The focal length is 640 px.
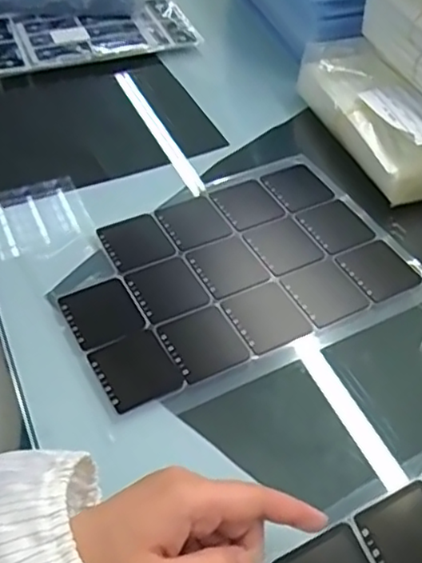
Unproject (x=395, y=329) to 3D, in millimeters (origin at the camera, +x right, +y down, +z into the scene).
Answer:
(195, 51, 668)

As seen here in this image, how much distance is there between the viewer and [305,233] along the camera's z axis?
52.9cm

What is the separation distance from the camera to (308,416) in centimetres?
42.0

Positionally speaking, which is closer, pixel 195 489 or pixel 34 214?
pixel 195 489

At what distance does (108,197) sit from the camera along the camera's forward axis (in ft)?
1.822

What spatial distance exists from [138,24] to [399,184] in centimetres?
39.6

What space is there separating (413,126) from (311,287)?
0.575ft

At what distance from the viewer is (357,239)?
52.4cm

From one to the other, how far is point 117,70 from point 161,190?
0.224 meters

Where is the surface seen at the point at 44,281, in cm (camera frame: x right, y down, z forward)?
(-12.6, 0.0, 48.8)

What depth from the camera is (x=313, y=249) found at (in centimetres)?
51.4

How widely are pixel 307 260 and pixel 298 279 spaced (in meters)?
0.022

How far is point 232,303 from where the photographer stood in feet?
1.568

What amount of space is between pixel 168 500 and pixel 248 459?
107 millimetres

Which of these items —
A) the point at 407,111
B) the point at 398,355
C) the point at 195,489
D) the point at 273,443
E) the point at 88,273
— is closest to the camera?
the point at 195,489

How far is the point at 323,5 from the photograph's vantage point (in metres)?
0.641

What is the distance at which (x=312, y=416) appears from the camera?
0.420 m

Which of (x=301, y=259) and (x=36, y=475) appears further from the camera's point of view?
(x=301, y=259)

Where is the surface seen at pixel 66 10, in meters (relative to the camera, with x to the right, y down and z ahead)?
(-0.166, -0.312, 0.744)

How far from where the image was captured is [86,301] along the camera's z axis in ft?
1.566

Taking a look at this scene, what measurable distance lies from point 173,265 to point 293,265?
0.095 m

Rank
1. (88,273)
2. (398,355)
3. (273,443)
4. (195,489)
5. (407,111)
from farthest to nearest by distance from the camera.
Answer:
(398,355) → (407,111) → (88,273) → (273,443) → (195,489)

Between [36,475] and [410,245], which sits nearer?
[36,475]
